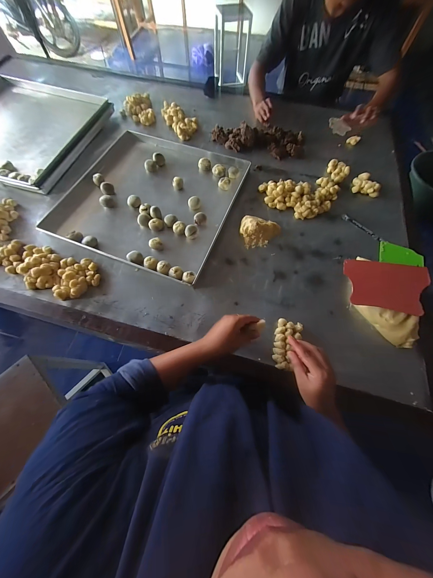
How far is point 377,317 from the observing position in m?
0.483

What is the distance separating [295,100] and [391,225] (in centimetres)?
81.4

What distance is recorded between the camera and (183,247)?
2.032ft

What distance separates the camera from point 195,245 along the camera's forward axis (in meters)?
0.617

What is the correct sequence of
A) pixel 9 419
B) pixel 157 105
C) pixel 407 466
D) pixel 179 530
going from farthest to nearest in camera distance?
pixel 157 105, pixel 9 419, pixel 407 466, pixel 179 530

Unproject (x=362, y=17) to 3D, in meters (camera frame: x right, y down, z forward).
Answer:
(0.538, -1.001, 0.752)

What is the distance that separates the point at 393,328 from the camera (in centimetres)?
46.1

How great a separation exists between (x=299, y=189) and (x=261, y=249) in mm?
247

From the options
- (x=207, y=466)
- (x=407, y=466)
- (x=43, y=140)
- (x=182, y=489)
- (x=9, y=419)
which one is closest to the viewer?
(x=182, y=489)

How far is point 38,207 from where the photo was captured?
2.138 feet

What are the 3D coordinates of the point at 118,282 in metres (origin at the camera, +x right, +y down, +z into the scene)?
(-0.270, -0.019, 0.562)

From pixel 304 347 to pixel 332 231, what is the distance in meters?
0.415

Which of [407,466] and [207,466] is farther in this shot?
[407,466]

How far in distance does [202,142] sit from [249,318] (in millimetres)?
738

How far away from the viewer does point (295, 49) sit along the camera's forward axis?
2.897 ft

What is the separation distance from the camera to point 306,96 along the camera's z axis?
992mm

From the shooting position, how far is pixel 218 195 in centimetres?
69.5

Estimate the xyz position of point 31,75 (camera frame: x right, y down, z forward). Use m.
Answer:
(-0.961, -1.108, 1.059)

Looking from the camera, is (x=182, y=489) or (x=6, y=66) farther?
(x=6, y=66)

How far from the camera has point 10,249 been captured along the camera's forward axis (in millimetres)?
580

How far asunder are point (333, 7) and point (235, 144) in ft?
1.996

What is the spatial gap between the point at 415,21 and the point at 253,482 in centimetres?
264.8

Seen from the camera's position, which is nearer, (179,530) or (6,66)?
(179,530)
